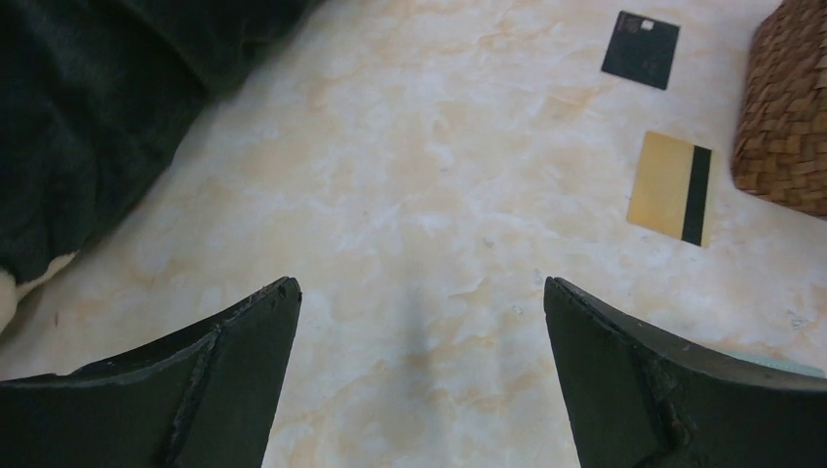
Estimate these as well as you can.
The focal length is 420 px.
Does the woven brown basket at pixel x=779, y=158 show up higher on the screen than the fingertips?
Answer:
Yes.
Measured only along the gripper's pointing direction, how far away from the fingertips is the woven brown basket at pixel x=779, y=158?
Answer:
Counting only the direction the gripper points, the woven brown basket is ahead of the jaw tips by 0.131 m.
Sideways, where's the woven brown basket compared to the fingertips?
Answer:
To be in line with the woven brown basket, the fingertips should slide 0.233 m right.
